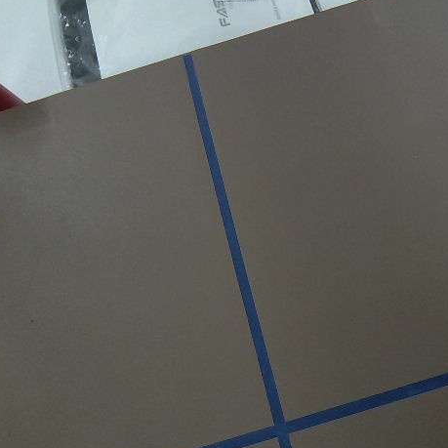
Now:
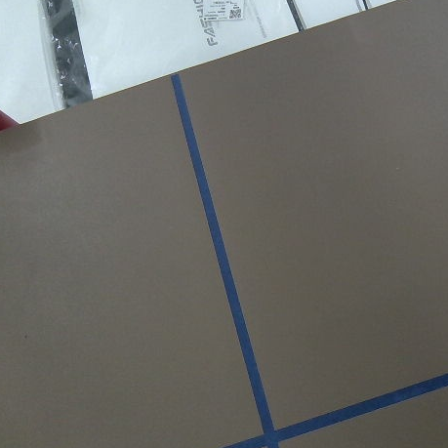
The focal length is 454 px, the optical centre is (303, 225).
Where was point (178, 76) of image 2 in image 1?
[190, 57]
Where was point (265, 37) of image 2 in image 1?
[280, 19]
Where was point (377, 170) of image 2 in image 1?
[395, 157]
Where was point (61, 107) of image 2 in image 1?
[69, 87]
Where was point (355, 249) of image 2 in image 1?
[371, 238]
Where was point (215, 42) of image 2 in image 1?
[227, 23]
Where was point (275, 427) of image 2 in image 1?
[286, 419]
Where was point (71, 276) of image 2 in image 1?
[79, 260]
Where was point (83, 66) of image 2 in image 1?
[91, 45]
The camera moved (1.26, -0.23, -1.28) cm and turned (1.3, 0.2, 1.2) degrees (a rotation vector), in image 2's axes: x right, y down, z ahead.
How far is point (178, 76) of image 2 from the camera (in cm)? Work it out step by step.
Match in image 1: (190, 57)
Lens distortion: small
With the camera's turn undone = (190, 57) rotated by (-1.3, -0.2, -1.2) degrees = (186, 71)
Shift in x = 186 - 178 = 8 px, too small to triangulate
Depth ≈ 51.9 cm
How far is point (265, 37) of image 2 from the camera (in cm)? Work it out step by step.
Match in image 1: (280, 19)
Lens distortion: small
With the camera's turn undone = (280, 19) rotated by (-1.3, -0.2, -1.2) degrees = (274, 32)
Shift in x = 274 - 265 = 9 px, too small to triangulate
Depth ≈ 64.1 cm
